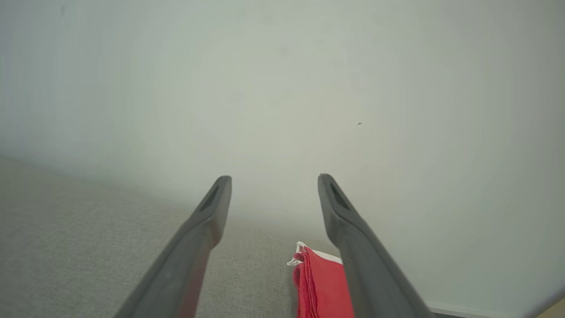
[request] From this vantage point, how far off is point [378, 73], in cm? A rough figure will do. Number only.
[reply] 37
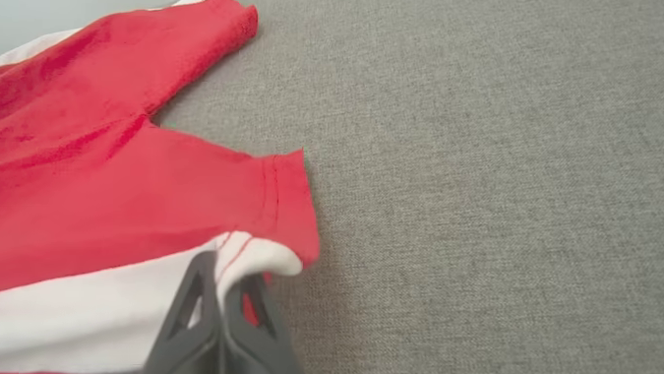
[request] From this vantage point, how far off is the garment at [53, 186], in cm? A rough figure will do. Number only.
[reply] 23
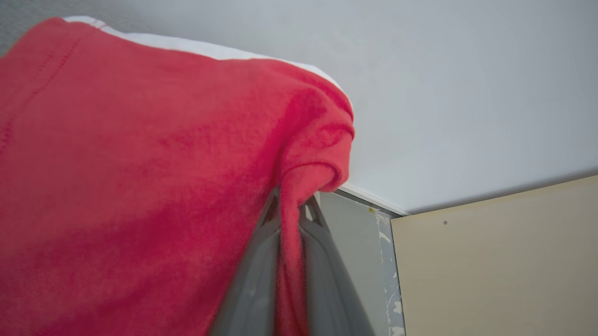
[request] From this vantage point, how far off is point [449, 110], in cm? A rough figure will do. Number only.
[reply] 39
